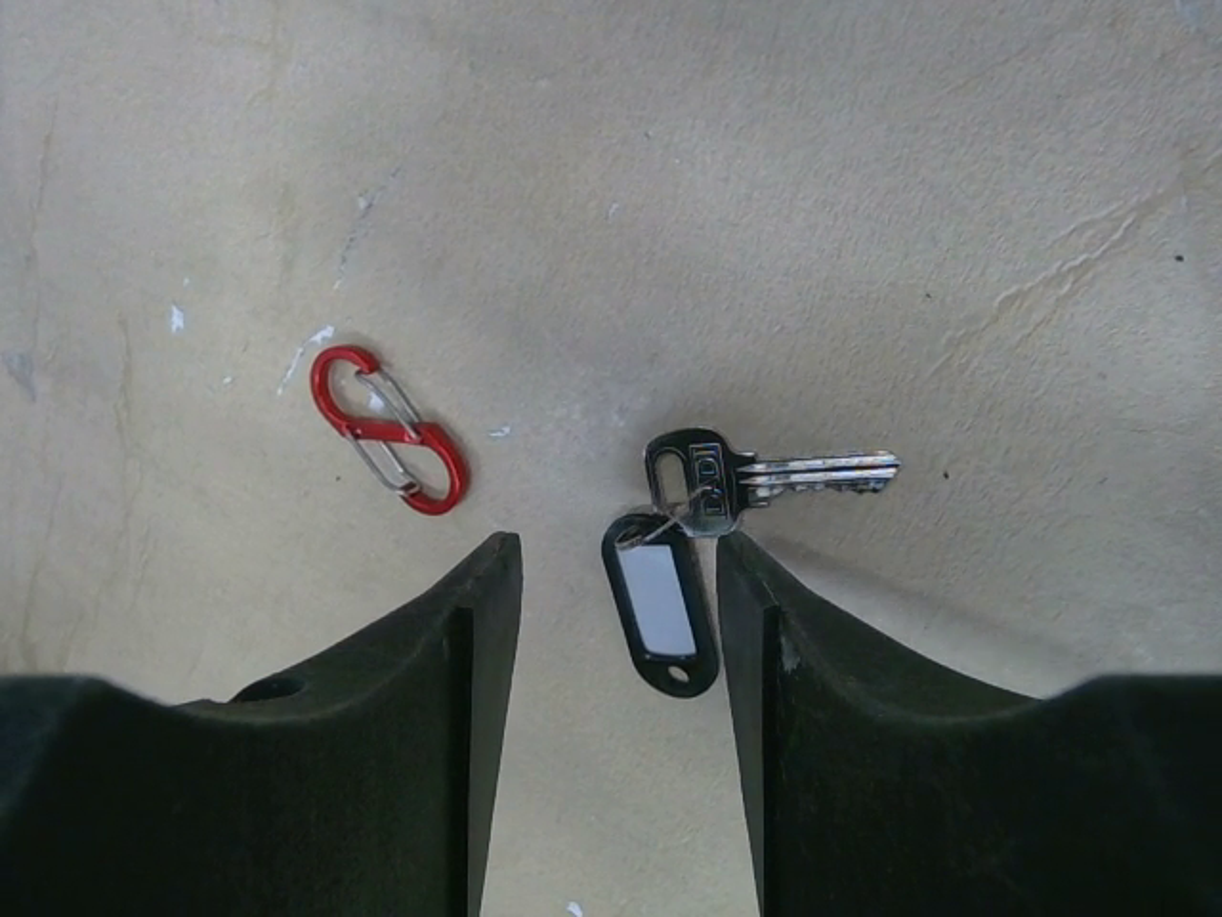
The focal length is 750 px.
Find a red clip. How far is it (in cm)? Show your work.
Pixel: (409, 430)
Edge pixels: (319, 356), (457, 502)
Size in pixels = sqrt((457 - 319)^2 + (502 - 356)^2) = 201 px
True size ≈ 5.1 cm
Depth = focal length * true size / size in pixels = 750 * 5.1 / 201 = 19.0 cm
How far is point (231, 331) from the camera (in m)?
0.205
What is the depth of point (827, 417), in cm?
14.8
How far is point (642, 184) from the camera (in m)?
0.147
